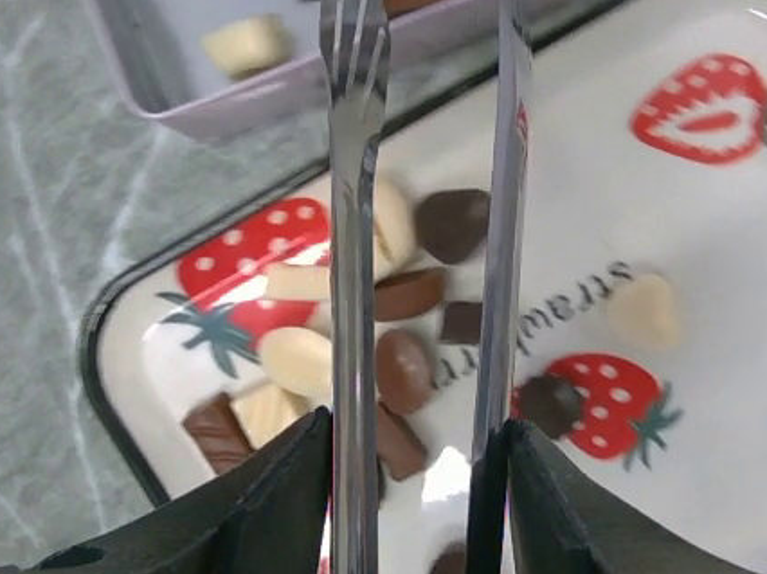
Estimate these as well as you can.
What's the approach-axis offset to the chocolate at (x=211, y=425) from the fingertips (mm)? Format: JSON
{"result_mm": 83}
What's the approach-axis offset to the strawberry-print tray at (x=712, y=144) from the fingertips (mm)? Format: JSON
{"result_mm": 183}
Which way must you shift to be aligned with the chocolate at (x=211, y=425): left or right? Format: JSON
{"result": "left"}
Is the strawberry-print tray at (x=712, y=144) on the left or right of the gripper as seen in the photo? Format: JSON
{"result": "right"}
